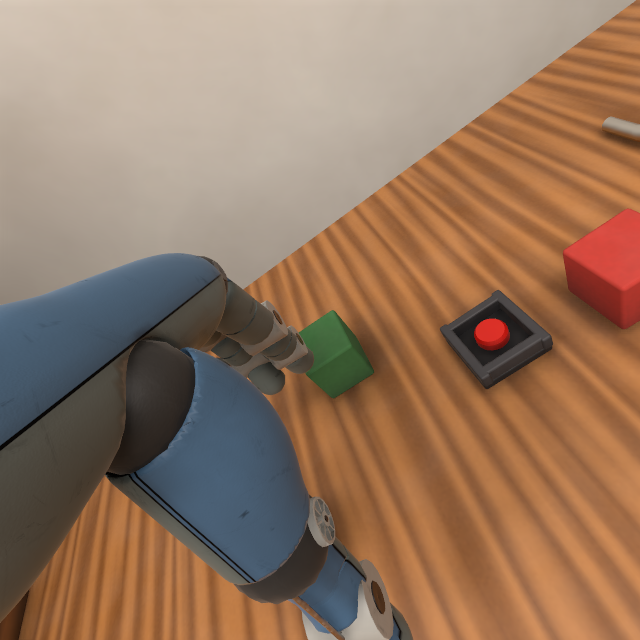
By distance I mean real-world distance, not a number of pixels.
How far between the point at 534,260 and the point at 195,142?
2.552 ft

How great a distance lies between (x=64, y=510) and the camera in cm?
7.9

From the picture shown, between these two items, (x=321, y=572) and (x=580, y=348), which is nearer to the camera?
(x=321, y=572)

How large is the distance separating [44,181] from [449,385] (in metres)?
0.923

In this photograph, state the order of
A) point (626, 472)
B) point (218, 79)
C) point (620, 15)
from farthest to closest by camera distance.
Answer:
1. point (218, 79)
2. point (620, 15)
3. point (626, 472)

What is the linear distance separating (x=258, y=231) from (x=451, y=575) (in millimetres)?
926

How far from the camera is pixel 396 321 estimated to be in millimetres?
409

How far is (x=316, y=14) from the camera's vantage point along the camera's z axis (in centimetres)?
81.0

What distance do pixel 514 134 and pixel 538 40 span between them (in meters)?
0.734

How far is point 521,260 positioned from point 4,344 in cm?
39.0

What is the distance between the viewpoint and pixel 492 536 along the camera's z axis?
26.3 cm

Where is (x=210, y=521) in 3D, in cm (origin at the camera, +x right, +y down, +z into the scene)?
(-3.1, 5.8, 11.5)

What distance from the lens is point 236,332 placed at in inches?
9.05

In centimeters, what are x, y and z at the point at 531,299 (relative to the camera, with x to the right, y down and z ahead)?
(18.2, -1.8, 34.5)

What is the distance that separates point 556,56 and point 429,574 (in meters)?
1.232

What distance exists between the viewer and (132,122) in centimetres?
82.9

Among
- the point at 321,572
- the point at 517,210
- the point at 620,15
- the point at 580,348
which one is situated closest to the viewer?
the point at 321,572

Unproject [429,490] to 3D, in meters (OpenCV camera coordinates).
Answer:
(0.081, 0.127, 0.299)

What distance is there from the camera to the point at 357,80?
2.977 feet

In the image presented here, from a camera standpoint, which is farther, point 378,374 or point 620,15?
point 620,15

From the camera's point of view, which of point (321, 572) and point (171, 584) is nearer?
point (321, 572)

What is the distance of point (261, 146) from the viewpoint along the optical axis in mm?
932

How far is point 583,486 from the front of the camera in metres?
0.253
